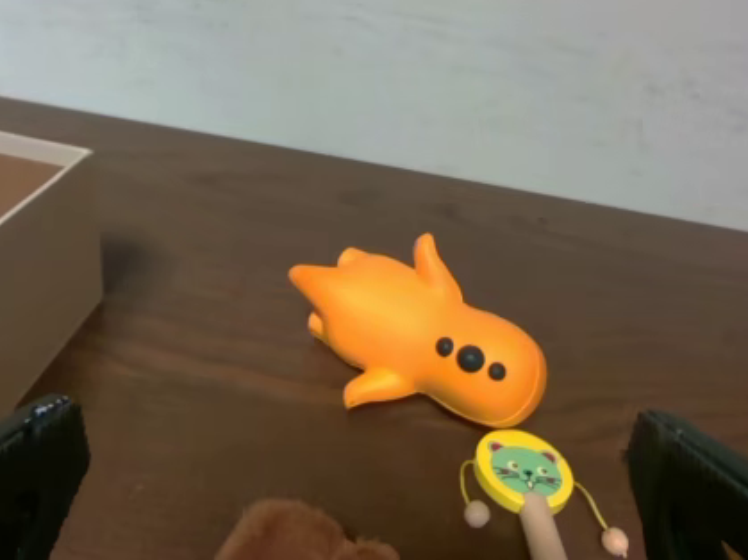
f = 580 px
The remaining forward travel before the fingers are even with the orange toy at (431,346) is 7 in.
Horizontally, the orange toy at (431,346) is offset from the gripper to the right.
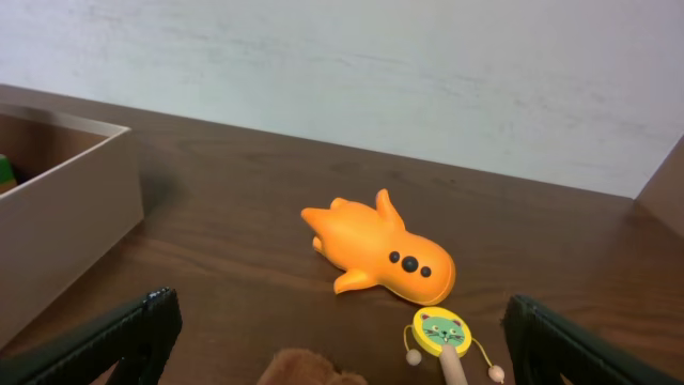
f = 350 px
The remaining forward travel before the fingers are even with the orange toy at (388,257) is 7 in.
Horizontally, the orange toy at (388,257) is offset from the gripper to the right.
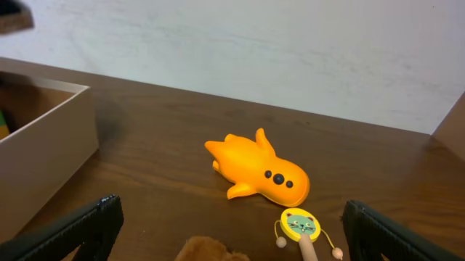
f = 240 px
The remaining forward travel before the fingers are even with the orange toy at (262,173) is 7 in.
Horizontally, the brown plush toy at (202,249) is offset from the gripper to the left.
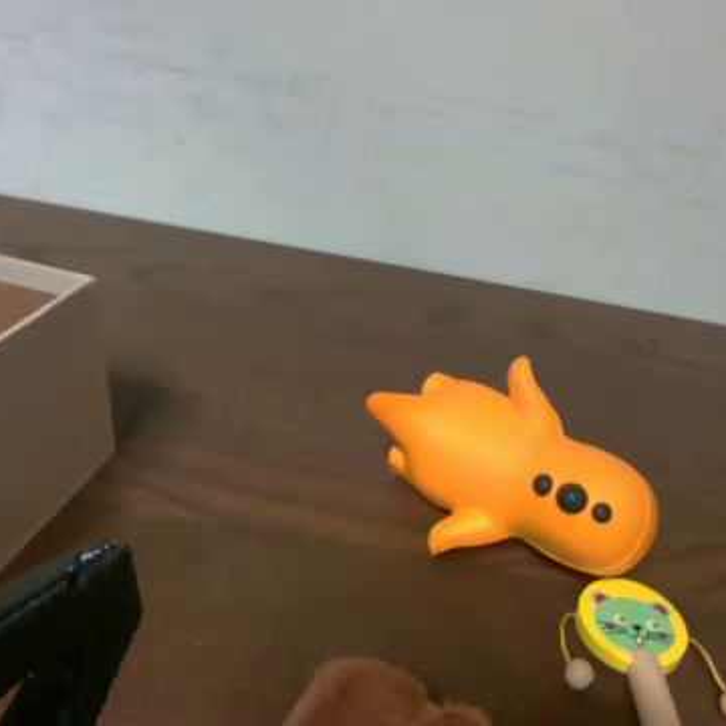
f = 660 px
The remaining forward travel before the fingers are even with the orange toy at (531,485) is 7 in.
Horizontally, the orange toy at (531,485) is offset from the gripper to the right.
